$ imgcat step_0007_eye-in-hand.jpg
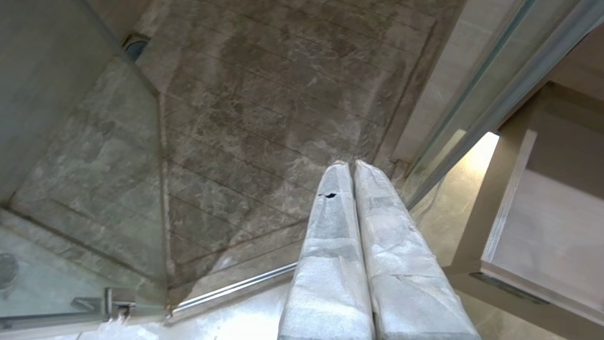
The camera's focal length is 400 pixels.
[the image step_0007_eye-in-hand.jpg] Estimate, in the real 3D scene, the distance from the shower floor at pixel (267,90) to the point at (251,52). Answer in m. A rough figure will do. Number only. 0.12
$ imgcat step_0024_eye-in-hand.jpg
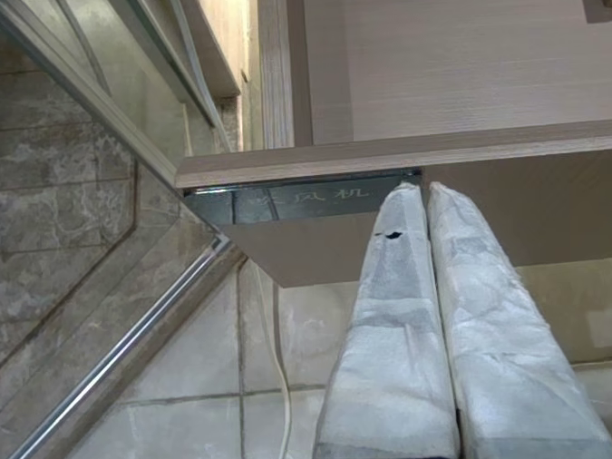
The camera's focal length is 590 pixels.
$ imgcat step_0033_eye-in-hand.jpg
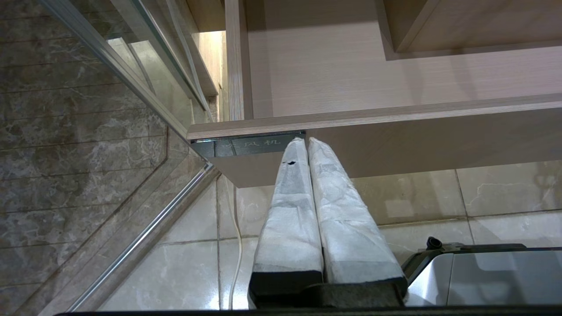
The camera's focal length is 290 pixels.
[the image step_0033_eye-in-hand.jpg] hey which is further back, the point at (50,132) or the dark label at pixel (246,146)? point at (50,132)
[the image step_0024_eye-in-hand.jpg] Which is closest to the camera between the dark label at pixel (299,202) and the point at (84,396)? dark label at pixel (299,202)
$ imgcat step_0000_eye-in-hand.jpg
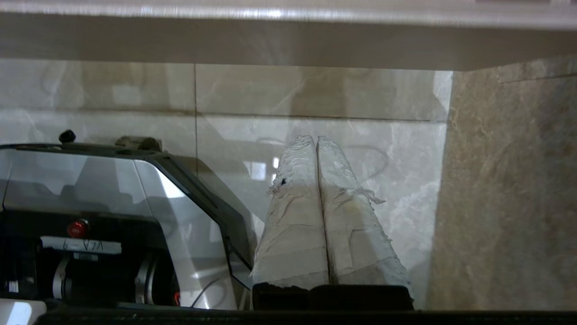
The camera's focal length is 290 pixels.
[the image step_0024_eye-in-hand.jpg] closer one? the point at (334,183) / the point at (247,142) point at (334,183)
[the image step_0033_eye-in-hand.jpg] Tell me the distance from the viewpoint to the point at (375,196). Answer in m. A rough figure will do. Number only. 0.66
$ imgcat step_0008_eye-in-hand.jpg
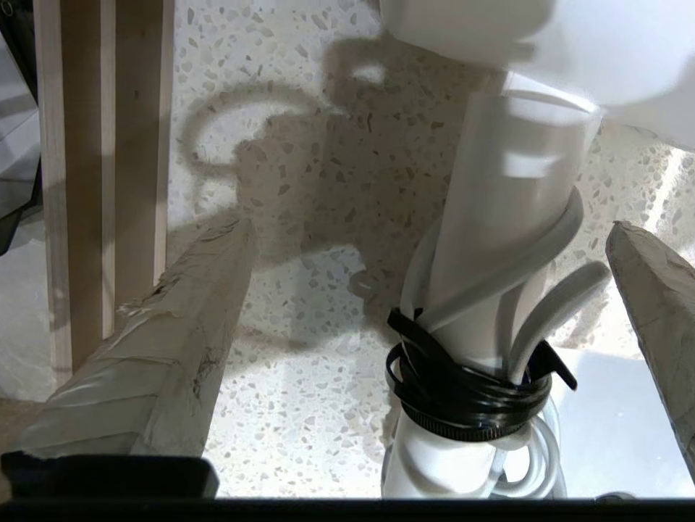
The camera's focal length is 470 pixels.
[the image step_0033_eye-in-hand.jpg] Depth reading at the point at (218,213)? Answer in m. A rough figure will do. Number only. 0.64
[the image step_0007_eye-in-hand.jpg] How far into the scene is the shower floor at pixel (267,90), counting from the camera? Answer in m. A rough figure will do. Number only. 1.02
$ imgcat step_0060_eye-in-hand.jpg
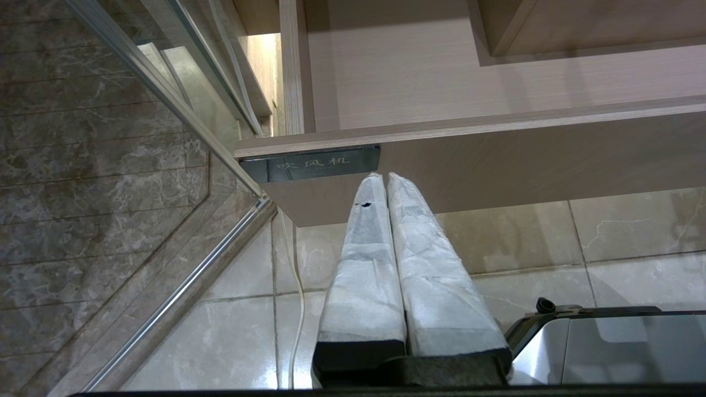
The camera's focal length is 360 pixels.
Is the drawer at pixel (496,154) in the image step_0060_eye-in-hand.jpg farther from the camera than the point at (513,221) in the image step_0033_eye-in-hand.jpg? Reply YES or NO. NO
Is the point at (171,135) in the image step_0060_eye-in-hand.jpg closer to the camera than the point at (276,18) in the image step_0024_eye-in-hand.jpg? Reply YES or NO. NO
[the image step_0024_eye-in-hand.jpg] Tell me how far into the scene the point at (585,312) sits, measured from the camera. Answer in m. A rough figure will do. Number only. 0.63
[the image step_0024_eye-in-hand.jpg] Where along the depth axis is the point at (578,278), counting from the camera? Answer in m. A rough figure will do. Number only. 0.64
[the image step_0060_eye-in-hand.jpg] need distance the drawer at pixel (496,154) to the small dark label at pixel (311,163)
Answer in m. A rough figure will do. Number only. 0.15
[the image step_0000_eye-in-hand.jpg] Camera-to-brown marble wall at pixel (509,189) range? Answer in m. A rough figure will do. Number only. 0.48
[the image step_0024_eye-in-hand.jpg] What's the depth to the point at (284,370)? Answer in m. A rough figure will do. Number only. 0.64
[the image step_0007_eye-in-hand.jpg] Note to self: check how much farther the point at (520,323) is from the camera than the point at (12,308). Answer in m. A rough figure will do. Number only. 0.43
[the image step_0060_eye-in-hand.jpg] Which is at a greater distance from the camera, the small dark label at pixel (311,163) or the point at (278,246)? point at (278,246)
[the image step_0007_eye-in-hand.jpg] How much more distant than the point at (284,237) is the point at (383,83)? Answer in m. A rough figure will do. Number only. 0.14
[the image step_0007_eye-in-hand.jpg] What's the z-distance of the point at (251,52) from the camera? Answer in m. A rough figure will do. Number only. 1.06
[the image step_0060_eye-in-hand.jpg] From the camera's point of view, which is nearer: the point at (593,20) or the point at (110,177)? point at (593,20)
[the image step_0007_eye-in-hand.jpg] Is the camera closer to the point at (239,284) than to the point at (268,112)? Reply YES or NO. YES
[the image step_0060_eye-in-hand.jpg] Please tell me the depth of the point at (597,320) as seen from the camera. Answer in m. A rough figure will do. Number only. 0.41
